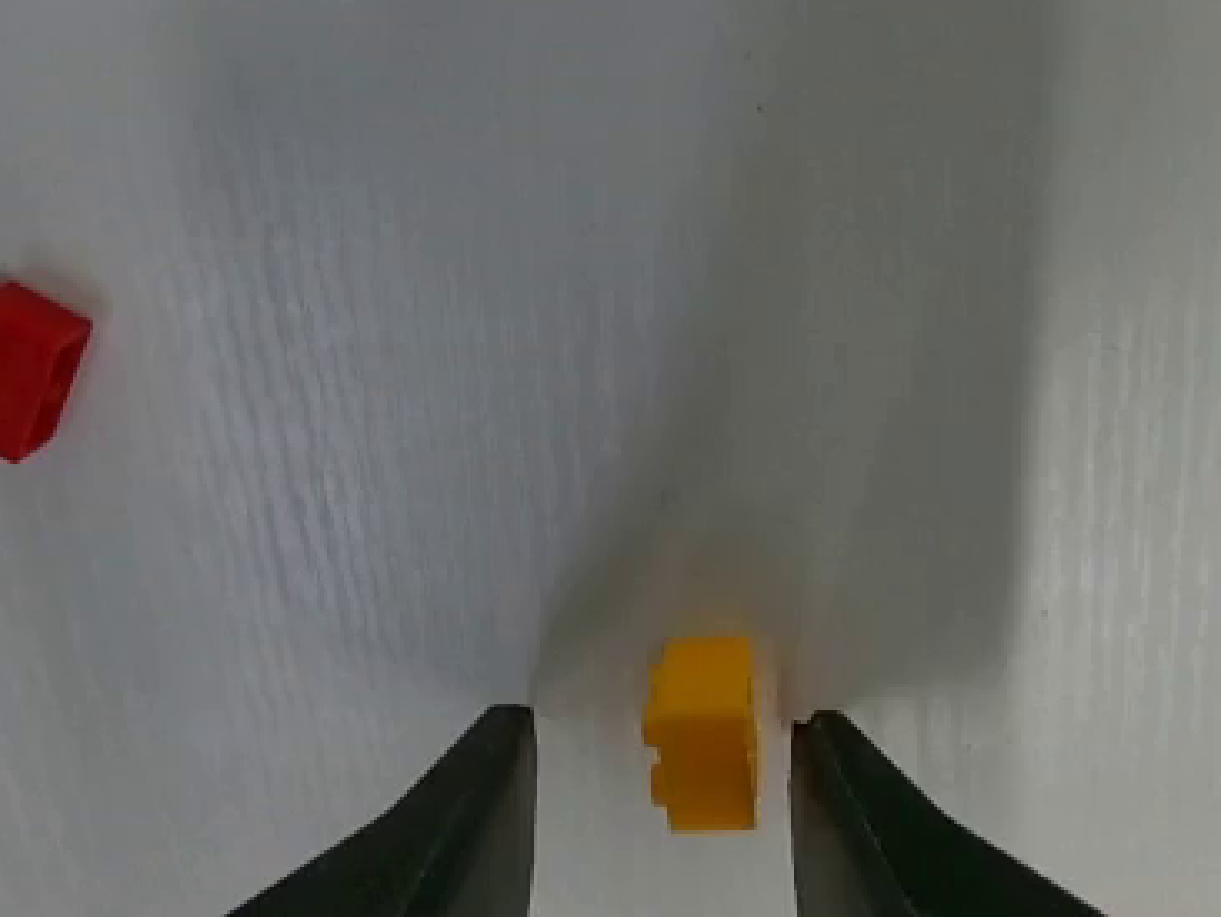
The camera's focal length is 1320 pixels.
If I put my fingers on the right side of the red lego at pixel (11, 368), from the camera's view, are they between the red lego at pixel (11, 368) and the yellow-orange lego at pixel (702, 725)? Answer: Yes.
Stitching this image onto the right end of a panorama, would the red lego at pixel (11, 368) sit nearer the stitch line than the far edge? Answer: Yes.
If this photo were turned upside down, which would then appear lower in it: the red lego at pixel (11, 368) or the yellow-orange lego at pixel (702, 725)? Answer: The red lego.
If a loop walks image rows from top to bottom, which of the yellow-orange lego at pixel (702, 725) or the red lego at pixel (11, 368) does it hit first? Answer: The red lego.
